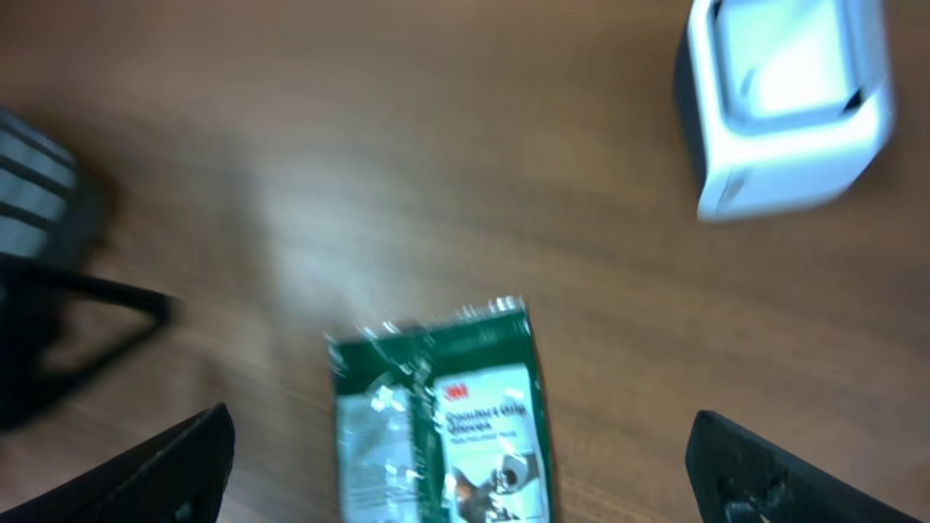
(1) How far forward along the gripper's pointing direction does the green package sit relative to the gripper's fingertips?
1. 144 millimetres
2. 203 millimetres
3. 405 millimetres
4. 287 millimetres
Solution: 1. 144 millimetres
(2) Looking at the image, is the green package situated on the gripper's left or right?
1. left
2. right
Solution: 1. left
(3) In the wrist camera image, does the gripper need to move up or down to point straight at the green package?
1. up
2. down
Solution: 2. down
